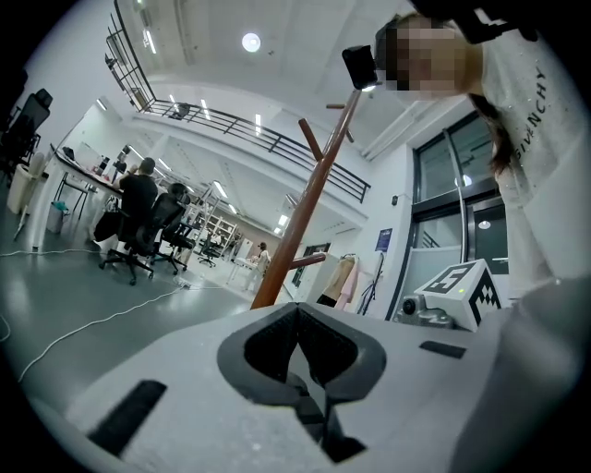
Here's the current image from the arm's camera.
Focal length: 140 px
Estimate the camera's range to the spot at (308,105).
3.36 m
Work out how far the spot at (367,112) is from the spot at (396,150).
1.34 m
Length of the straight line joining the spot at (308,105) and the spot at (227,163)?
3.02 m
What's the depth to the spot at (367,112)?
2.89 m
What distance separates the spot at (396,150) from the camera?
3.08 m
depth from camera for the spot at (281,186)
3.35 m
